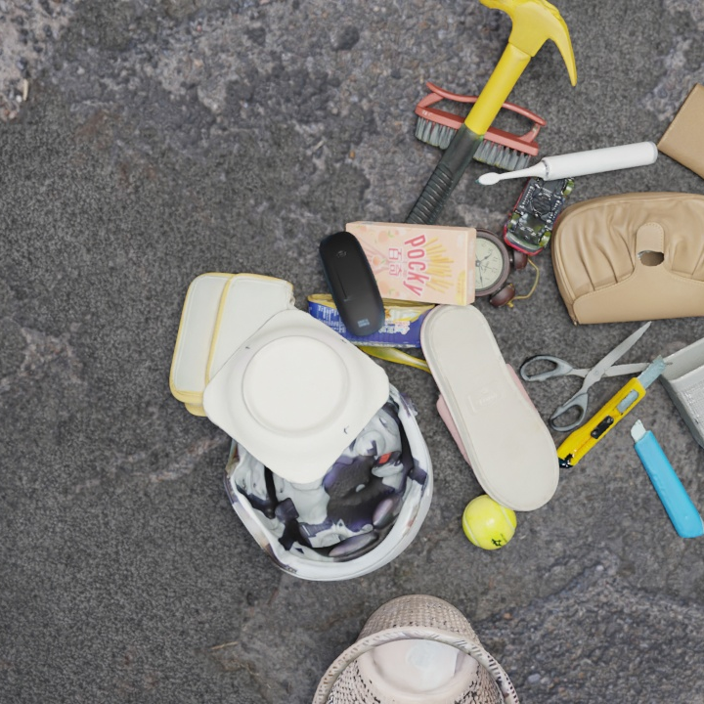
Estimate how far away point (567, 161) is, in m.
0.984
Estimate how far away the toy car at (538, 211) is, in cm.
101.8
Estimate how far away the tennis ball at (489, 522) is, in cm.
108.0
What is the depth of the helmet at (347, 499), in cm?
102.9
